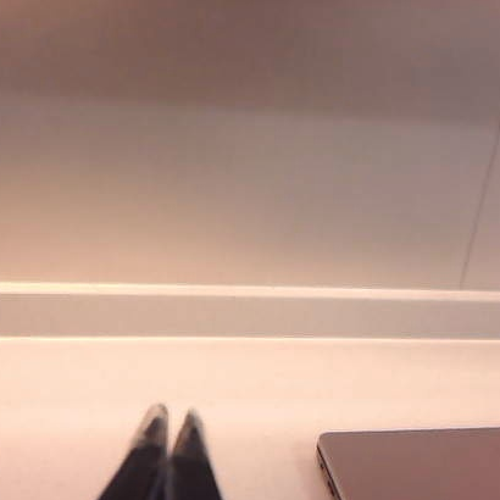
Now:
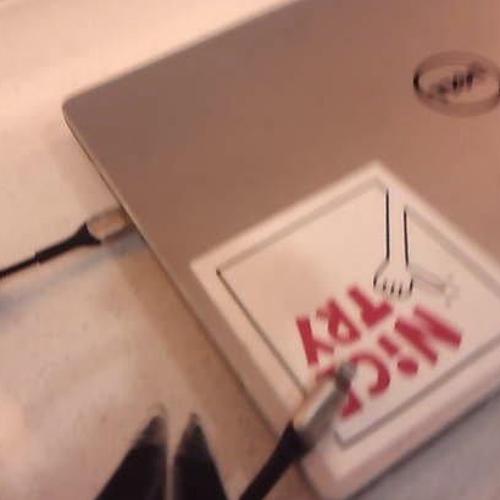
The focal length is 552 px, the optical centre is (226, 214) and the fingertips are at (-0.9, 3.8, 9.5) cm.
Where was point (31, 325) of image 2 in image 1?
out of view
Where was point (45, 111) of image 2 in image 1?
[296, 432]
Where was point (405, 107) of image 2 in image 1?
out of view
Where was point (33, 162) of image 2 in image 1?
[283, 467]
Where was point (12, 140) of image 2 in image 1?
[270, 444]
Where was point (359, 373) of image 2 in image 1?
out of view
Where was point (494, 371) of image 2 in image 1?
out of view
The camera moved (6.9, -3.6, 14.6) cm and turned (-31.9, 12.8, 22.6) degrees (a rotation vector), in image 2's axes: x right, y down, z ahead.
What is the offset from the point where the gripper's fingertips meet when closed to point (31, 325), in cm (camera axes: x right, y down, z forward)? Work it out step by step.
In image 1: out of view, so can't triangulate
Depth ≈ 22.7 cm
Right of the camera = (x − centre x) × depth / focal length = (31 − 226) × 22.7 / 552 = -8.0 cm
Down from the camera = (y − centre y) × depth / focal length = (325 − 214) × 22.7 / 552 = 4.6 cm
Offset = (right, down, depth) − fingertips = (-8.0, 4.6, 22.7) − (-0.9, 3.8, 9.5) = (-7.1, 0.8, 13.2) cm
Between the fingers? no
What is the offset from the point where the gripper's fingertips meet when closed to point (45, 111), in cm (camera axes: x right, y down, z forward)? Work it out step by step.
In image 1: (296, 432)
Lens distortion: small
Corrected for the turn = (296, 432) rotated by (31.9, -12.8, -22.6) degrees = (186, 102)
Shift in x = 186 − 45 = 141 px
Pixels from centre = 186 − 226 = -40 px
Depth = (focal length × move right − pixels from centre × move ahead) / shift = (552 × 6.9 − (-40) × 14.6) / 141 = (3808.8 − (-584)) / 141 = 4392.8 / 141 = 31.2 cm
Right of the camera = (x − centre x) × depth / focal length = (45 − 226) × 31.2 / 552 = -10.2 cm
Down from the camera = (y − centre y) × depth / focal length = (111 − 214) × 31.2 / 552 = -5.8 cm
Offset = (right, down, depth) − fingertips = (-10.2, -5.8, 31.2) − (-0.9, 3.8, 9.5) = (-9.3, -9.6, 21.7) cm
Between the fingers? no
